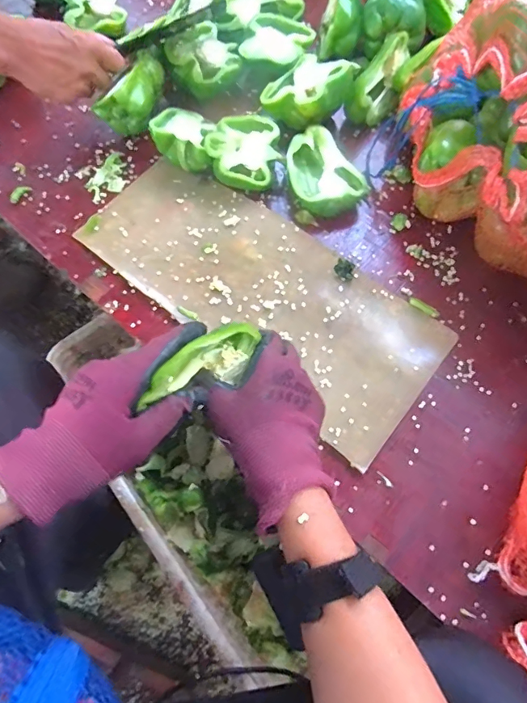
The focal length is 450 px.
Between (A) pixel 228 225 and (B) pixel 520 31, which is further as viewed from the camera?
(A) pixel 228 225

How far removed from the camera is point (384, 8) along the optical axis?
584 millimetres

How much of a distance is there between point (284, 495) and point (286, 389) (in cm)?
8.4

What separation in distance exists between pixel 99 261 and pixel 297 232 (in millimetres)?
236

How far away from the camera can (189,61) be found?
0.596 m

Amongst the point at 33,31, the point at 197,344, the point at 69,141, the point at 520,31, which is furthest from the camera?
the point at 69,141

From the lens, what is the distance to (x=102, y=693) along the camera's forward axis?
0.822 feet

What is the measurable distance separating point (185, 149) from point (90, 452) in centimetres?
39.9

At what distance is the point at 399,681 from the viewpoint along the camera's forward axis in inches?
9.92

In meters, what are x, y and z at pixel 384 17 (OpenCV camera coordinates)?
(0.156, -0.433, 0.589)

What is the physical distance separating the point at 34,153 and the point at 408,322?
527mm

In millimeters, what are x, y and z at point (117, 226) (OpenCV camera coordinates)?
(-177, -152, 553)

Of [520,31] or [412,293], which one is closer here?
[520,31]

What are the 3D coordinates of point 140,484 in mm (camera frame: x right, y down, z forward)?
(-145, 157, 537)

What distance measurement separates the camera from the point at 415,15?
0.591 meters

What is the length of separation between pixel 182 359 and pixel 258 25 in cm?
53.7

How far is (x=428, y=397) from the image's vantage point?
465 millimetres

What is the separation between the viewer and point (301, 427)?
351mm

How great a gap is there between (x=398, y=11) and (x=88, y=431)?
0.637 meters

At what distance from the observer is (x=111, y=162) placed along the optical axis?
1.927ft

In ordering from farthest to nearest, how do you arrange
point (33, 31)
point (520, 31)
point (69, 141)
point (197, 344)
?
1. point (69, 141)
2. point (33, 31)
3. point (520, 31)
4. point (197, 344)

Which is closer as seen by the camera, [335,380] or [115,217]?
[335,380]

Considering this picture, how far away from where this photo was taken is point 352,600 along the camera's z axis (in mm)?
279
